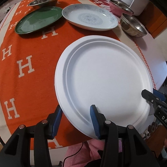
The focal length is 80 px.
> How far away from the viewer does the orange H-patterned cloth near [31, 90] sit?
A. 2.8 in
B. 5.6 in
B
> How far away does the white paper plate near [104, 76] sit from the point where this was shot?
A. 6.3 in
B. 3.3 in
A
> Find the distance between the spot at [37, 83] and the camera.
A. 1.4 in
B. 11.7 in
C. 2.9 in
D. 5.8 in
D
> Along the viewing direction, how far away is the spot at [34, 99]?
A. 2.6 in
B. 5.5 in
B
